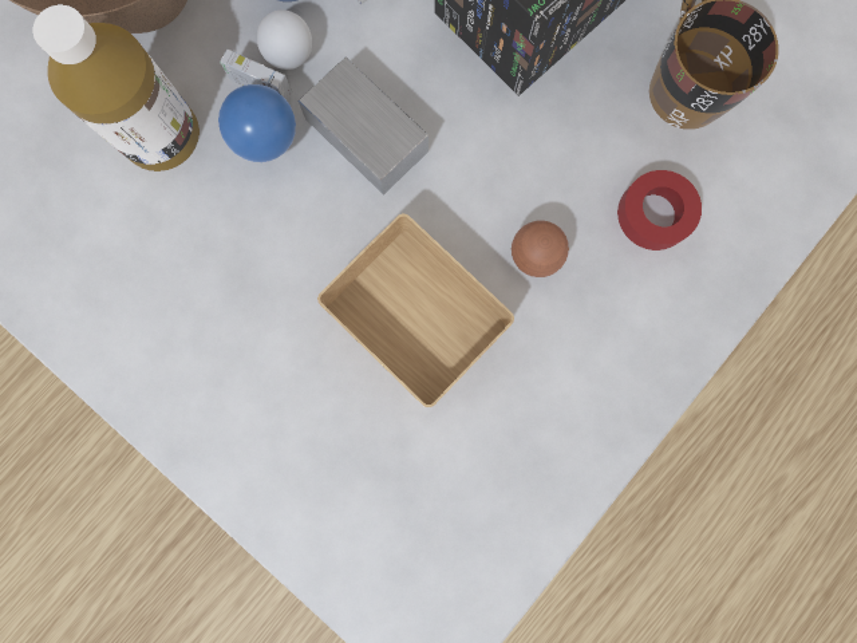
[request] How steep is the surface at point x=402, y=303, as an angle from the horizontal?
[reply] 0 deg
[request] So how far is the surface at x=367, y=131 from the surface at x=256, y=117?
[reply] 0.081 metres
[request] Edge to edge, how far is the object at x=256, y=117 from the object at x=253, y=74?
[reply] 0.004 metres
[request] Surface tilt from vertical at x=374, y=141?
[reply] 90 deg
